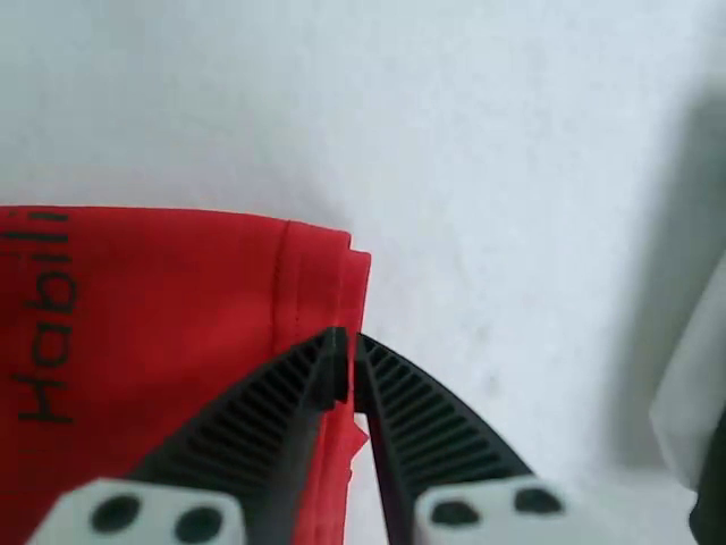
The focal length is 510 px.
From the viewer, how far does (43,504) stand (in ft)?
0.493

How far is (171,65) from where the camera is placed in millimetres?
153

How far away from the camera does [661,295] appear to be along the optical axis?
16.1cm

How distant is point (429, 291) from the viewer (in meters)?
0.164

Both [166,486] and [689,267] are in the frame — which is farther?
[689,267]

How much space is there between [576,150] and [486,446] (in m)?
0.101

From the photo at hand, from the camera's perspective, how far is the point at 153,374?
5.73 inches

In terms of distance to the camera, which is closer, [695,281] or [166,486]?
[166,486]

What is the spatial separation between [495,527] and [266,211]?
4.59 inches

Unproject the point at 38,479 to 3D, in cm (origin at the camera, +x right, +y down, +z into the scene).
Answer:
(-9.9, 6.0, 14.9)

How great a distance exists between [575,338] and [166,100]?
14.7 cm

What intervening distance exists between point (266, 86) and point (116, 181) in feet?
0.182

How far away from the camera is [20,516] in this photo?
0.150m

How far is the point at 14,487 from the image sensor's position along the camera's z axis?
0.149 meters

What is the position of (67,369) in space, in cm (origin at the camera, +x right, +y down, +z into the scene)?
(-8.7, 2.7, 14.5)

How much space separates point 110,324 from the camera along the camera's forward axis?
143 mm

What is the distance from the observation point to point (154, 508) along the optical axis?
7.2cm

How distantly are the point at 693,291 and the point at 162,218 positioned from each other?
0.526ft

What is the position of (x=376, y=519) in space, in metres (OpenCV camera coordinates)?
(0.000, 0.086, 0.179)

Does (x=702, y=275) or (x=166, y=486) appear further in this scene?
(x=702, y=275)

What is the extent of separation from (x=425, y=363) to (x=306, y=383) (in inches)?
2.57
